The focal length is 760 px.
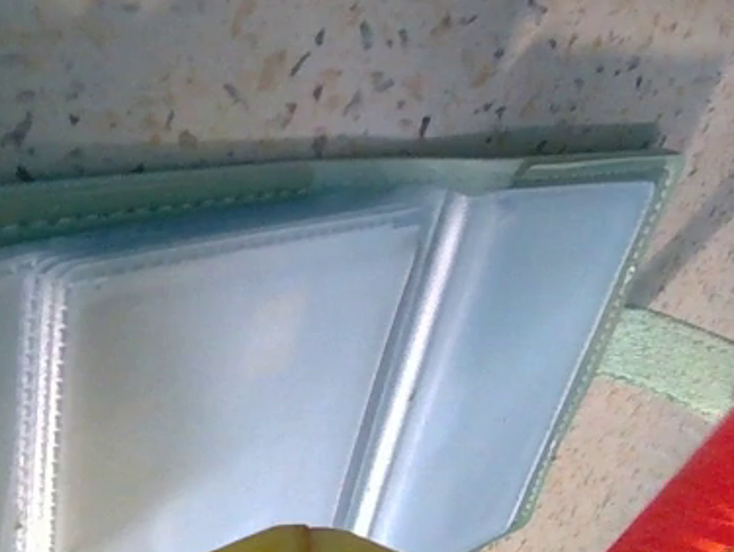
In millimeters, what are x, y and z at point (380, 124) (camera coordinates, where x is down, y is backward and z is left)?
(-21, -108, -2)

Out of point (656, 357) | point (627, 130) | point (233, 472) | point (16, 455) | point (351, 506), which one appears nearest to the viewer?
point (16, 455)

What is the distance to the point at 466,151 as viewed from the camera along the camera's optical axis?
0.411ft

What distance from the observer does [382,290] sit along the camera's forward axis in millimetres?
110

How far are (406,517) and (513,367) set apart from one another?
37 millimetres

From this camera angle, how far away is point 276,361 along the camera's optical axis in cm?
10.1

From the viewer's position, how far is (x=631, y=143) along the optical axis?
0.534 ft

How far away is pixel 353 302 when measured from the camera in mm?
106

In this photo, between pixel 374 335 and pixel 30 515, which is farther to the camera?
pixel 374 335

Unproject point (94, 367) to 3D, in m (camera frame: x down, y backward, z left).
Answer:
(0.010, -0.080, 0.029)

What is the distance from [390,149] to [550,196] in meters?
0.036

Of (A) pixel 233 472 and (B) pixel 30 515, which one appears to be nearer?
(B) pixel 30 515

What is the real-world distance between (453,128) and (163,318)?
0.058 m

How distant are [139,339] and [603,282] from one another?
111 mm

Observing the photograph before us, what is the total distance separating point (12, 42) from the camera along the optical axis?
2.69 inches

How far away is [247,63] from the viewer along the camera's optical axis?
8.8cm

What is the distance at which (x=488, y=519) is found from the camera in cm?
18.4

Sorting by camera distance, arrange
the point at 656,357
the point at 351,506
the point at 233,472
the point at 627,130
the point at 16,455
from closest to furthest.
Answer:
the point at 16,455
the point at 233,472
the point at 351,506
the point at 627,130
the point at 656,357

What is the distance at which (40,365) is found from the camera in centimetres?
7.5

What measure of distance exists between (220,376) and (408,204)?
3.6 cm

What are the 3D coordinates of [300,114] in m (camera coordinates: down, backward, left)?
(-0.021, -0.097, 0.009)

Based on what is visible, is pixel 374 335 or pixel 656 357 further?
pixel 656 357

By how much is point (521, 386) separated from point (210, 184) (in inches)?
3.72
